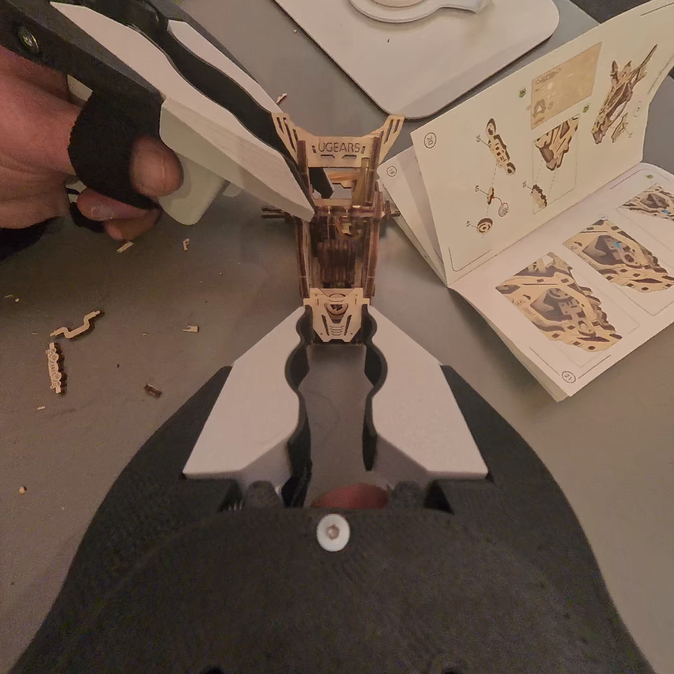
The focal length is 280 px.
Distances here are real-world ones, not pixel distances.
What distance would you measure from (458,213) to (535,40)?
0.19m

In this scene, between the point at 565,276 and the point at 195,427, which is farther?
the point at 565,276

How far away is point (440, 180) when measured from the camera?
0.15m

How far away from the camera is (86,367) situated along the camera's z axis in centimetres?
17.7

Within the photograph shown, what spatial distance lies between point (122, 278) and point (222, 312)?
0.241 ft

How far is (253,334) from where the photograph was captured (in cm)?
17.9

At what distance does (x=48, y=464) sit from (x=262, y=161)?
8.16 inches

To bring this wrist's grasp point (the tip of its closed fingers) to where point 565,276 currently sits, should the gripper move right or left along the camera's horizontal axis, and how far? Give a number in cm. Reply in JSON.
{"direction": "right", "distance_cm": 13.4}

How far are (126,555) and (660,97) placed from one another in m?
0.38

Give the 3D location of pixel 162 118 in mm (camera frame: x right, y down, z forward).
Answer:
(-63, -79, 102)

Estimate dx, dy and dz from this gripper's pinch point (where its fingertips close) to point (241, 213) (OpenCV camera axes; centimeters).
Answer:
(-6.7, -7.1, 4.5)

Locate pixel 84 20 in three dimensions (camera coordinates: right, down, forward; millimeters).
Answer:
(-85, -106, 95)

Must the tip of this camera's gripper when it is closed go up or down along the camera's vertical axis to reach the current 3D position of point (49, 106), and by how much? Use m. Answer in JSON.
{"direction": "up", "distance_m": 0.076}

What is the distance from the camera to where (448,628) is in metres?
0.04

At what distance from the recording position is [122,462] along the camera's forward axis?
165 millimetres

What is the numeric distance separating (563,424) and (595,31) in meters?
0.20

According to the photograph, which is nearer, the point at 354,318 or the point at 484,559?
the point at 484,559

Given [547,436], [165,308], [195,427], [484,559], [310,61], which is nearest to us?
[484,559]

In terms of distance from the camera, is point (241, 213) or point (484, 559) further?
point (241, 213)

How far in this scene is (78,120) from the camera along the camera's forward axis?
0.357 ft

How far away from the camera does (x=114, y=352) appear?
0.18 m

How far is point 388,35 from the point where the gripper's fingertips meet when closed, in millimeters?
235

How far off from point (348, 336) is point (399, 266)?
0.07 metres

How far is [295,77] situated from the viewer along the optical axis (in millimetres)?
221

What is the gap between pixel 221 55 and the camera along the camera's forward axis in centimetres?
13.9

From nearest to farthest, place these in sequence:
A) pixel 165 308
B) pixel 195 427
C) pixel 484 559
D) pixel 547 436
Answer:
1. pixel 484 559
2. pixel 195 427
3. pixel 547 436
4. pixel 165 308

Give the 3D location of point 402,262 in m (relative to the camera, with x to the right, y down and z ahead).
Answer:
(0.043, -0.049, 0.187)
